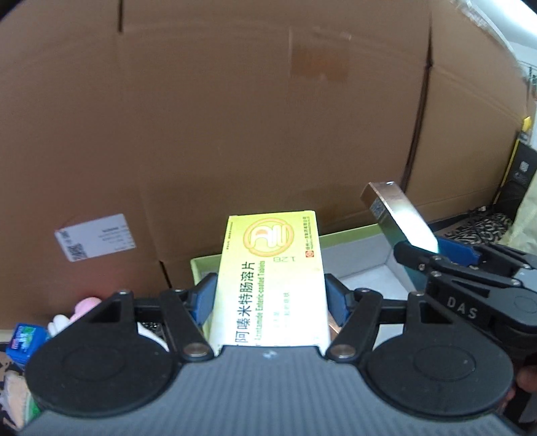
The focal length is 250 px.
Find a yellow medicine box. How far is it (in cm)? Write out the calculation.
Location: (272, 285)
Endpoints: (217, 281), (324, 281)
Apparent size = 324 - 217 = 107 px
Real size ≈ 5.9 cm
Distance from the camera = focal length · real size / apparent size = 250 · 5.9 / 107 = 13.8 cm
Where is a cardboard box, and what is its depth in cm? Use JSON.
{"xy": [235, 117], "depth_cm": 19.2}
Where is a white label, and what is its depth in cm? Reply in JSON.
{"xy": [96, 241], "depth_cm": 19.7}
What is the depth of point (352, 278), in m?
0.338
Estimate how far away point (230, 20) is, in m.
0.144
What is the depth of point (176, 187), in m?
0.204
